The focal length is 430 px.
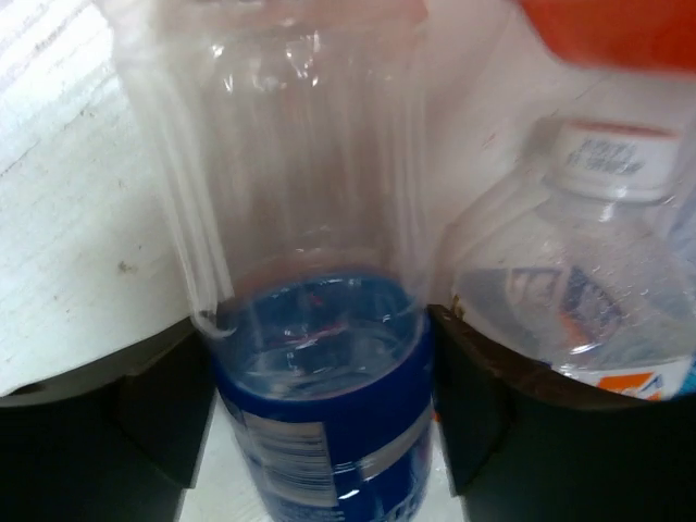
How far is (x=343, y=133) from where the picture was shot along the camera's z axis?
0.436ft

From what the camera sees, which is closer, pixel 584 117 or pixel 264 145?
pixel 264 145

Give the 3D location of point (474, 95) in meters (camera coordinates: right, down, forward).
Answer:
(0.044, -0.055, 0.137)

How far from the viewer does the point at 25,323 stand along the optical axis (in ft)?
0.446

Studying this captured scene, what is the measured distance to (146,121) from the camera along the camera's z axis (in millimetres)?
119

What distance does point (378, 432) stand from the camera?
108 millimetres

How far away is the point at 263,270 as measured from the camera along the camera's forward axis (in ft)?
0.480

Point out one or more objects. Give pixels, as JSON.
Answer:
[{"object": "small clear blue-labelled plastic bottle", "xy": [327, 436]}]

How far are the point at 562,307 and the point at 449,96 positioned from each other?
2.88 inches

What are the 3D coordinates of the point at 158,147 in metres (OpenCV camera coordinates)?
(-0.052, -0.034, 0.122)

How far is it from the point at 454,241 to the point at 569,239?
0.043 metres

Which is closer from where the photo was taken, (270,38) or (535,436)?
(535,436)

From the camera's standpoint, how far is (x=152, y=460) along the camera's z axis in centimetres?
9.4

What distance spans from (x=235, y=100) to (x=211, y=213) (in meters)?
0.035

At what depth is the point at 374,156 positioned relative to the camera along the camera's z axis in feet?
0.455

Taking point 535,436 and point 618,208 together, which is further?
point 618,208

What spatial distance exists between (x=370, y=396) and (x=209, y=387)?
56 mm

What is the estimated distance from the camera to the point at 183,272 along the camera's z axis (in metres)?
0.141
